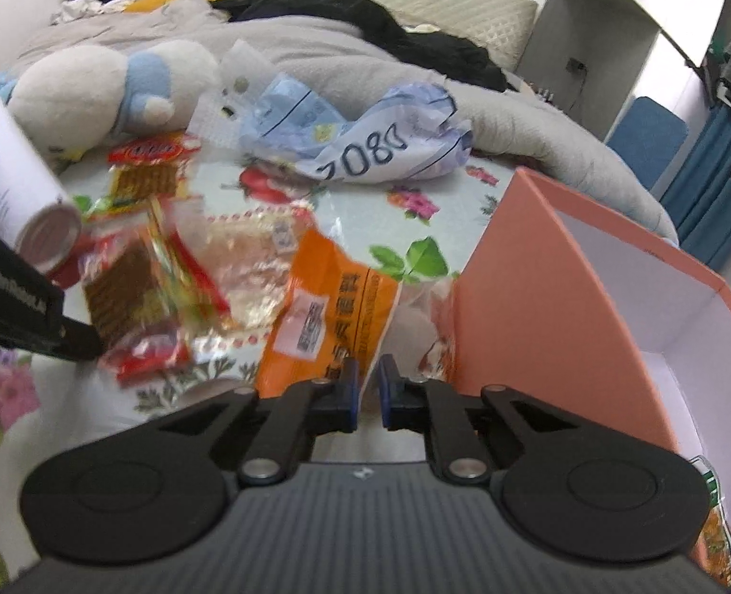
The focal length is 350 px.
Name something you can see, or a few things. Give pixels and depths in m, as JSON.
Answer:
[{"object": "orange packet", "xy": [330, 316], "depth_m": 0.179}, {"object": "orange box", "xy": [551, 292], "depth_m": 0.126}]

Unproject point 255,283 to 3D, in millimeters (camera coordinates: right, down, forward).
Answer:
(-68, -8, 214)

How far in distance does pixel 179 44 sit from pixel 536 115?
0.569m

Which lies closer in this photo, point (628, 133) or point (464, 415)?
point (464, 415)

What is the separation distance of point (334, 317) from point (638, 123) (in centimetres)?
178.5

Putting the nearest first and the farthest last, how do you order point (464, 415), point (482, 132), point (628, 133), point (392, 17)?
point (464, 415)
point (482, 132)
point (392, 17)
point (628, 133)

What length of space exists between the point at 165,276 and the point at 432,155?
0.263 metres

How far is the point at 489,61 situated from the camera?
1.845 ft

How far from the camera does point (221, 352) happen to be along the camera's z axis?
179 mm

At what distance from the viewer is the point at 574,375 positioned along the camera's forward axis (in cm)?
10.4

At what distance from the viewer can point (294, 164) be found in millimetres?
290

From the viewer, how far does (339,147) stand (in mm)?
291

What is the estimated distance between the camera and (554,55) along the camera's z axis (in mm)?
1376

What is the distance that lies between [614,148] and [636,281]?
1606mm

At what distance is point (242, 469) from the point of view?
5.6 cm

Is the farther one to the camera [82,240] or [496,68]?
[496,68]

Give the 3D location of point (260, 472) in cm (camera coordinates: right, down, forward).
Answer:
(-1.9, 3.1, 5.6)

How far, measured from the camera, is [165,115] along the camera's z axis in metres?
0.252
